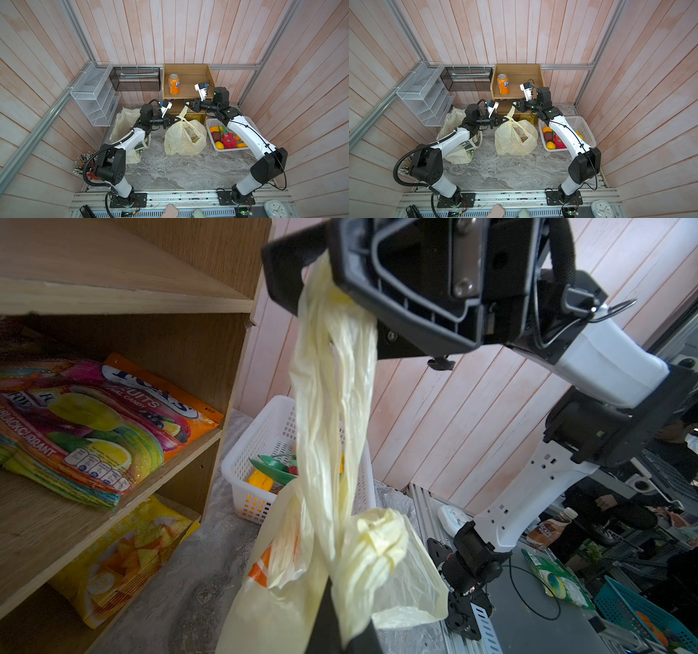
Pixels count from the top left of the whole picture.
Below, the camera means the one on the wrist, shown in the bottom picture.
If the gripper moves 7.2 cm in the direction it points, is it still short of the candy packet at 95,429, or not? Yes.
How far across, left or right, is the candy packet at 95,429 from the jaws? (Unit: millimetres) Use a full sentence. The left/right displacement of the candy packet at 95,429 relative to the tool tip is 190 mm to the left.
